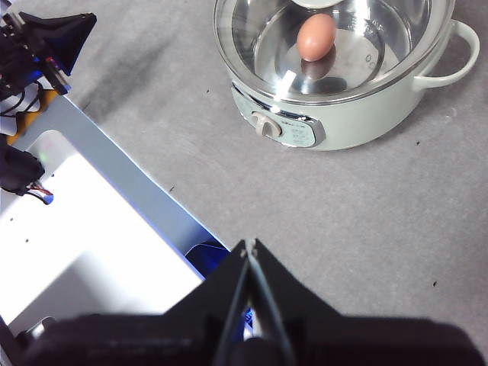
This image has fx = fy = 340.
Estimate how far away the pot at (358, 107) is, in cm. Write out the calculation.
Actual size ≈ 22.4 cm
Edge pixels: (229, 75), (464, 75)
Size in the image = 464 − 229 = 235 px
Depth = focal length × actual size ÷ size in the image = 340 × 22.4 ÷ 235 = 32.4 cm
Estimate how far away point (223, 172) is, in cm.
47.8
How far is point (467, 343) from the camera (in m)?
0.054
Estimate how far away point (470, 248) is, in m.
0.379
